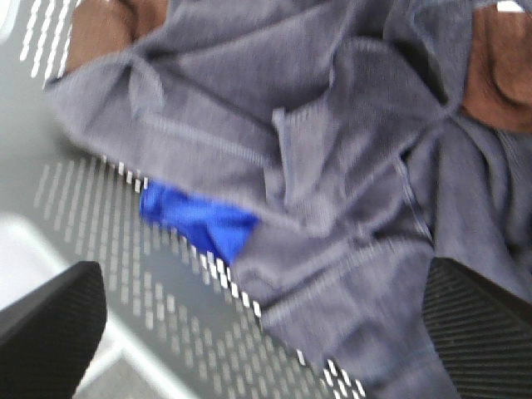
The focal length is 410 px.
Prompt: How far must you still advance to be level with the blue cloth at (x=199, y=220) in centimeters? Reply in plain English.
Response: To be level with the blue cloth at (x=199, y=220), the gripper must still advance 16.6 centimeters.

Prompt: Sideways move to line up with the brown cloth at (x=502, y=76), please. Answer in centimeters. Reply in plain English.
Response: The left/right displacement of the brown cloth at (x=502, y=76) relative to the tool tip is 11.3 centimeters to the right.

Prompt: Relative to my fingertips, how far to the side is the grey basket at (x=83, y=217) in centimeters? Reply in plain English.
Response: Measured left/right from the fingertips, the grey basket at (x=83, y=217) sits 11.7 centimeters to the left.

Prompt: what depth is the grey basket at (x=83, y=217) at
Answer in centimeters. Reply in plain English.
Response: The grey basket at (x=83, y=217) lies at roughly 27.2 centimeters from the camera.

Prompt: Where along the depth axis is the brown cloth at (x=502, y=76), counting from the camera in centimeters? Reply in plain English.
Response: In camera coordinates, the brown cloth at (x=502, y=76) has a depth of 19.4 centimeters.

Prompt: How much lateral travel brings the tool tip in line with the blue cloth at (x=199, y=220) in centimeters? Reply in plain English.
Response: The sideways correction needed to align the end effector with the blue cloth at (x=199, y=220) is 4.5 centimeters to the left.

